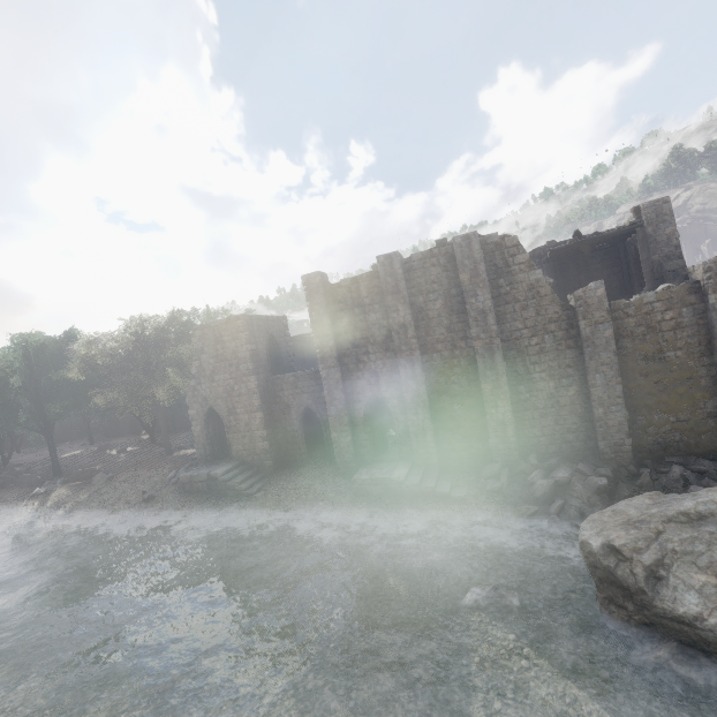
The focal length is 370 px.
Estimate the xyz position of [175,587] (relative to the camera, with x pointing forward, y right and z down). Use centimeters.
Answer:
(1585, -788, 985)

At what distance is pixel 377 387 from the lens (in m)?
22.2

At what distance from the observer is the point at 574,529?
50.8 ft

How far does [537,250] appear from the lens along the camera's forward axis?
27.2m

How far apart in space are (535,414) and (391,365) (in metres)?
8.09

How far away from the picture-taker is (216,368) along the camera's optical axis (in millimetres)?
25486

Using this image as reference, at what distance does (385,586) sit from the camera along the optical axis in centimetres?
1417

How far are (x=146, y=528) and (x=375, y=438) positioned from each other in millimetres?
14135

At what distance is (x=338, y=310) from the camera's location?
22.7 metres

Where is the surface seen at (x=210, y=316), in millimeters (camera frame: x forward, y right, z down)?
(35382, -14316, -4070)

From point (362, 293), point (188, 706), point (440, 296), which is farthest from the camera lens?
point (362, 293)

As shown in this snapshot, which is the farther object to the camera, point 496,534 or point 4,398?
point 4,398

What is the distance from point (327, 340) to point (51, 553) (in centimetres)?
1928

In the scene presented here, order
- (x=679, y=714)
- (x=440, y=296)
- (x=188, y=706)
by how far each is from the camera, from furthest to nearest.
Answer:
(x=440, y=296) > (x=188, y=706) > (x=679, y=714)

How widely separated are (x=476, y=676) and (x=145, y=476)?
25.7 m

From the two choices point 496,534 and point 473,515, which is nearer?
point 496,534

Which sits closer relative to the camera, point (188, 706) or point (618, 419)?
point (188, 706)

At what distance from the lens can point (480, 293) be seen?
1947cm

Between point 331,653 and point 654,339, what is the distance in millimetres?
18759

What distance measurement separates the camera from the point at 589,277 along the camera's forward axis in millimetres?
26243

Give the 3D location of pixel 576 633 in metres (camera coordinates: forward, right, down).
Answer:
(11.10, 6.48, 8.17)

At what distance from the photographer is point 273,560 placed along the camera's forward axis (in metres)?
16.8

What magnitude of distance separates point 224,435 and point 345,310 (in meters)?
13.5
